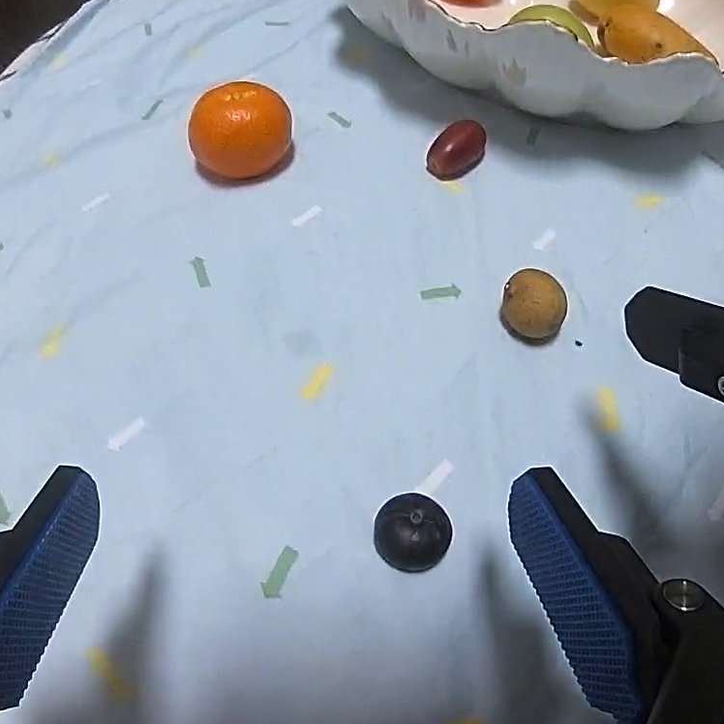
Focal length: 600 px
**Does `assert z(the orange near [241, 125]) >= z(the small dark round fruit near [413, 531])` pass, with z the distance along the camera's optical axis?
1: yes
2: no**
1

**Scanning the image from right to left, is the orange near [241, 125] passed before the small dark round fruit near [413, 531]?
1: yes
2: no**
2

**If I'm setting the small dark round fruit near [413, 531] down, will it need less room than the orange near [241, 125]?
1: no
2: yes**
2

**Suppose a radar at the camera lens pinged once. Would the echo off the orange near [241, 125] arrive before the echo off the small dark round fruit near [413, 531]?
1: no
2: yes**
1

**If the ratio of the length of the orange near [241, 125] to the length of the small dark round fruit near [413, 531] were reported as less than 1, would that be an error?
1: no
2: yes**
2

